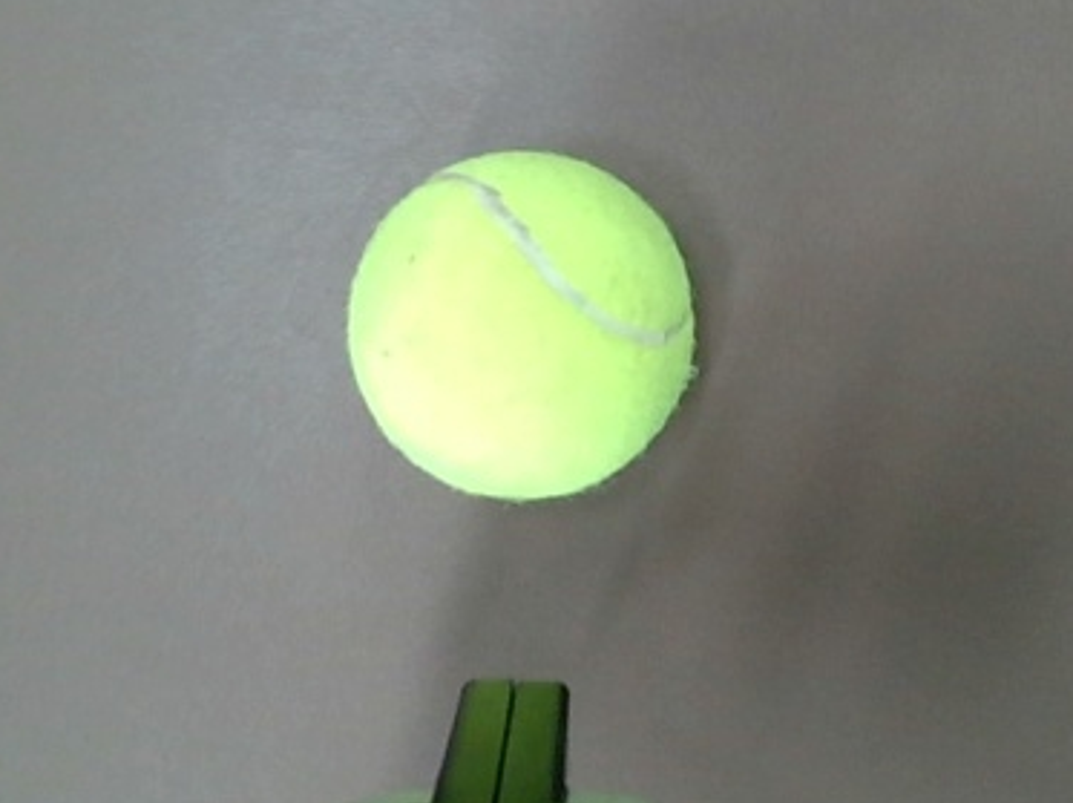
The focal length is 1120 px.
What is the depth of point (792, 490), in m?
0.248
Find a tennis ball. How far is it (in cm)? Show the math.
Pixel: (519, 297)
Edges: (520, 153), (520, 499)
Span in pixels = 499 − 153 = 346 px
Actual span ≈ 6.3 cm
Distance = focal length × actual span / span in pixels = 1120 × 6.3 / 346 = 20.4 cm
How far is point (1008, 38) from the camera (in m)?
0.239
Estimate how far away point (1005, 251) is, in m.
0.243
